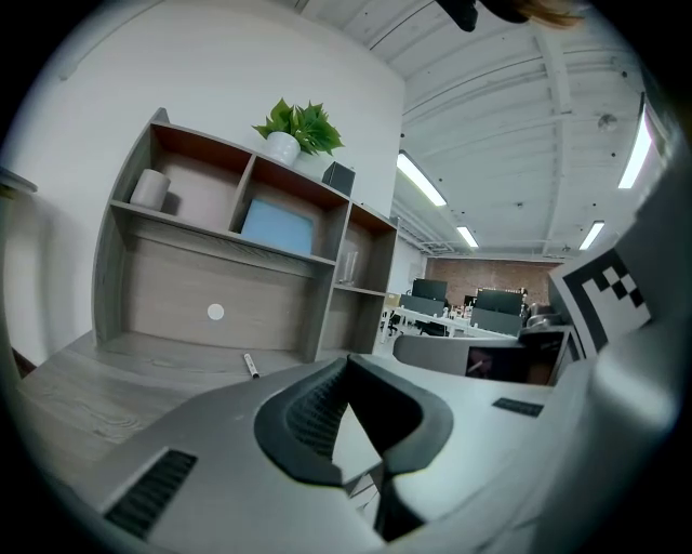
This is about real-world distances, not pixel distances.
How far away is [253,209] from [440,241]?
4.85 m

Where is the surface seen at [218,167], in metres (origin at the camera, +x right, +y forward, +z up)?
(-0.375, 0.368, 0.317)

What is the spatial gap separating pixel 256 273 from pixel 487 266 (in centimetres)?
529.4

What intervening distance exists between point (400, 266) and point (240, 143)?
187.91 inches

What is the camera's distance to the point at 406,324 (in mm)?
3801

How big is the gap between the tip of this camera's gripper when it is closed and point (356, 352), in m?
0.63

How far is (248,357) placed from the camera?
39.7cm

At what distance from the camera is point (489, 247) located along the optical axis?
11.933 feet

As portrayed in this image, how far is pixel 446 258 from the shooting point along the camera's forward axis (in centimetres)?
462.1

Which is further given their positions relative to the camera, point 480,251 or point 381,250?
point 480,251

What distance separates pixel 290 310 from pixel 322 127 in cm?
60.5

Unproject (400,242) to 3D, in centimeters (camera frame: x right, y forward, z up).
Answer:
(166.9, 463.0, 87.9)

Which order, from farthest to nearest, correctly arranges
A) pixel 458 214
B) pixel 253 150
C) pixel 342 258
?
pixel 458 214, pixel 342 258, pixel 253 150

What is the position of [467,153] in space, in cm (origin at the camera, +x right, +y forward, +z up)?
(154.8, 147.7, 150.0)

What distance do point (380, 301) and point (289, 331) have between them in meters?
0.36

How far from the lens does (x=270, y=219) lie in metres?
0.45

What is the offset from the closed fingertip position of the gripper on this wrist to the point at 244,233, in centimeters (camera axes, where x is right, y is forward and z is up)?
(-27.2, 28.0, 15.9)

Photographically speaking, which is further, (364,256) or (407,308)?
(407,308)

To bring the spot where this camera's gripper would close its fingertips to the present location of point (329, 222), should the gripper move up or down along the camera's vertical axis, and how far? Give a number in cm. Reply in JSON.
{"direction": "up", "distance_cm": 23.3}

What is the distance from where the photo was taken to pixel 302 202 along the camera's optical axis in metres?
0.54

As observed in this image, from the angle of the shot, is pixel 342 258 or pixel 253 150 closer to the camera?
pixel 253 150

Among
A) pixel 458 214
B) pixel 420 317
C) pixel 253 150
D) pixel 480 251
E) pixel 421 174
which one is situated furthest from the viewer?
pixel 480 251

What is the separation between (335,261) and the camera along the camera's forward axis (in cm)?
48.2

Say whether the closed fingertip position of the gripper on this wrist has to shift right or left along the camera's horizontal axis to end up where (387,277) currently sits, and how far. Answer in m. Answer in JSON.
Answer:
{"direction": "right", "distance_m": 0.163}

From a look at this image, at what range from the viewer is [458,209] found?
8.876 ft

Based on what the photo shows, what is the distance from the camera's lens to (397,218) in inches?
25.52

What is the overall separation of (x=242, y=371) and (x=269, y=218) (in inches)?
17.06
